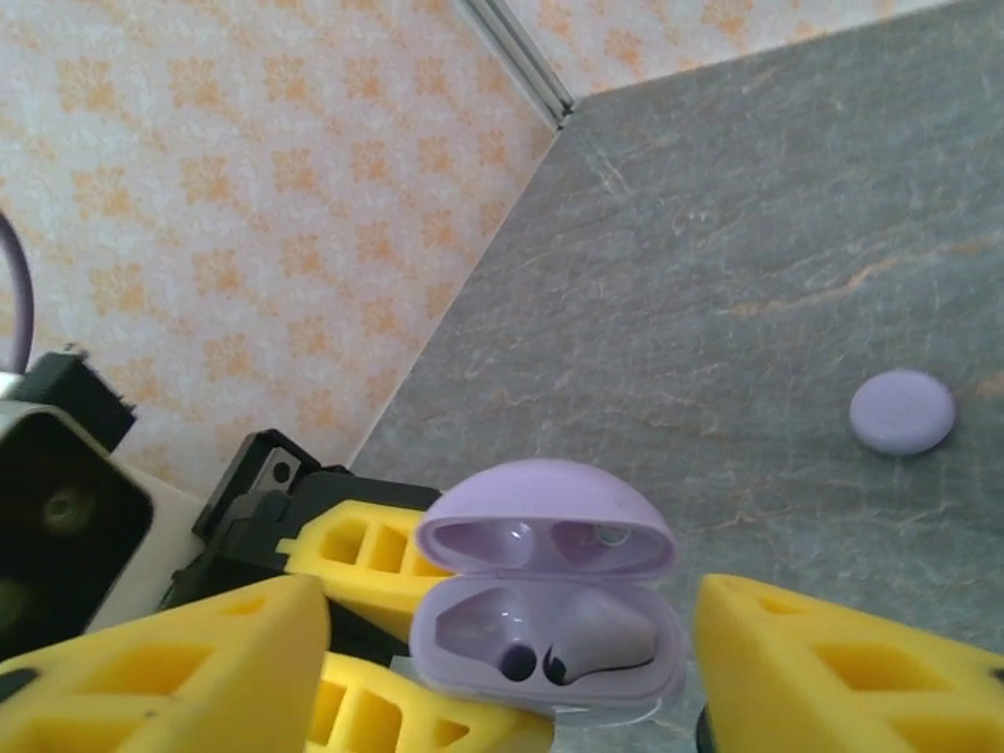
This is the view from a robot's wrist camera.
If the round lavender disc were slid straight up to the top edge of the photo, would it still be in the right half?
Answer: yes
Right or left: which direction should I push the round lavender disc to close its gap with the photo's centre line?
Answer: left
